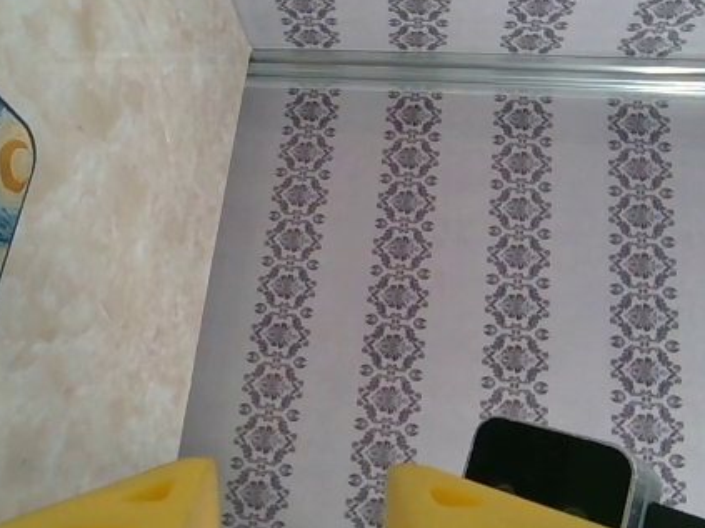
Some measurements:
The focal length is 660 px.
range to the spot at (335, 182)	82.6 centimetres
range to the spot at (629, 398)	72.1 centimetres
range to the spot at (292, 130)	85.1 centimetres
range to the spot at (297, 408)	74.3 centimetres
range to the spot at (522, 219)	79.2 centimetres
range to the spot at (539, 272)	77.0 centimetres
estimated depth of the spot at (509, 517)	7.5 centimetres
